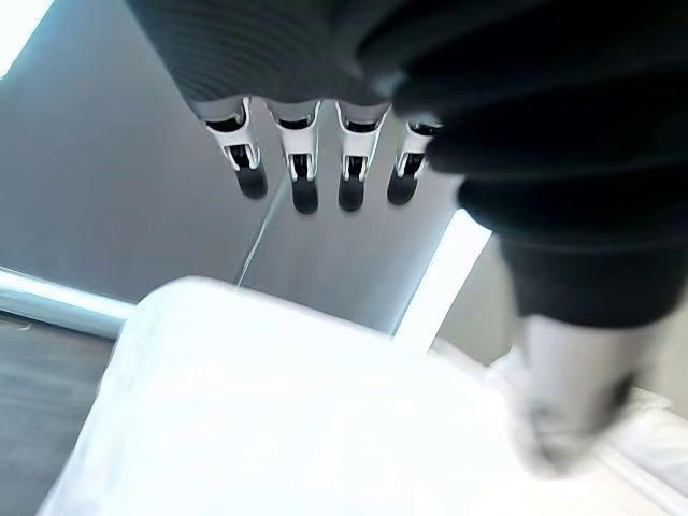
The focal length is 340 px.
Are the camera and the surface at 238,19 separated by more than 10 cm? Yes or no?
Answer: No.
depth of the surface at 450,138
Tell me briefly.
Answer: Maybe 6.5 cm.
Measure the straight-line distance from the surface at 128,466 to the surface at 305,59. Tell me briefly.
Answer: Approximately 22.5 cm.
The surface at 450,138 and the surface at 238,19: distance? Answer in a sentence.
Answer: It comes to 4.7 cm.
